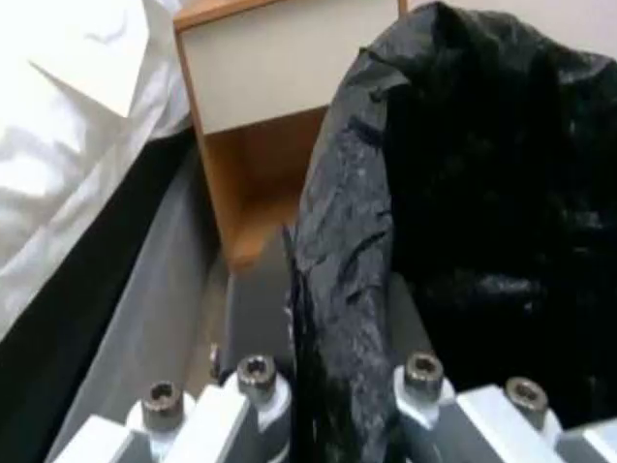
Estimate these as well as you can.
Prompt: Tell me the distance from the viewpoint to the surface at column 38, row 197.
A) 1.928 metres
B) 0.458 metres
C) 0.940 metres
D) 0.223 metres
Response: B)

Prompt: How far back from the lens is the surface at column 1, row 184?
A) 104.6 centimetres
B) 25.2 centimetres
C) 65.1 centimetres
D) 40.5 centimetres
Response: D)

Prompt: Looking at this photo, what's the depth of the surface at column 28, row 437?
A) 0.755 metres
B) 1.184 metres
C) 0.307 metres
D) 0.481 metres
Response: D)

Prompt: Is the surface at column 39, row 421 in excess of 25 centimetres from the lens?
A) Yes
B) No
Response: A)

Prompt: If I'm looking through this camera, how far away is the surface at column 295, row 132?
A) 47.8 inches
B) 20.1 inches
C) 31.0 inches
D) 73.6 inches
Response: A)

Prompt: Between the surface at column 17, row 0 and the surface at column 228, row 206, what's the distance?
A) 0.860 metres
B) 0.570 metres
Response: B)

